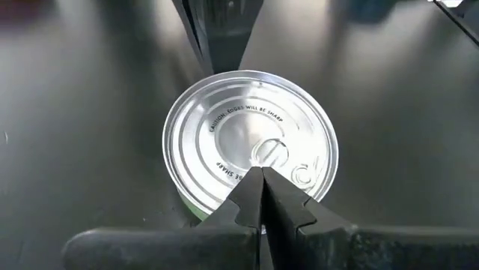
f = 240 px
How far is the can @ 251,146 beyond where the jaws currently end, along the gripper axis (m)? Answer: Around 0.007 metres.
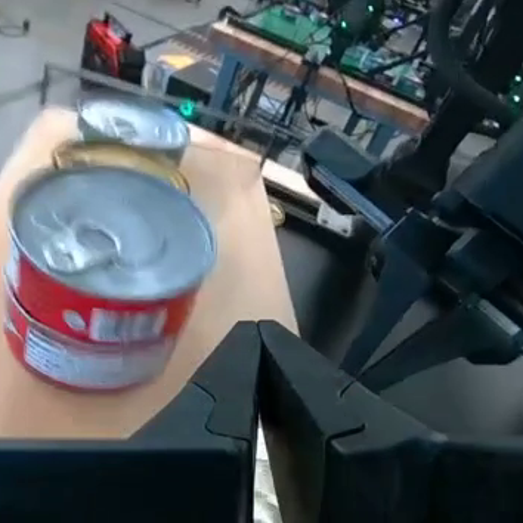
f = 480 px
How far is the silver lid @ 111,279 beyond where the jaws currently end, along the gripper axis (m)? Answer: Around 0.071 metres.
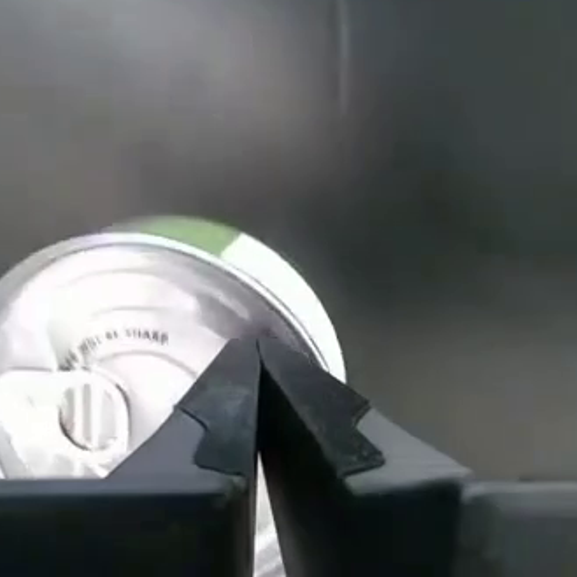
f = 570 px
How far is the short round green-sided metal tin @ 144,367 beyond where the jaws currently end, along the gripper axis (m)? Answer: Around 0.007 metres.
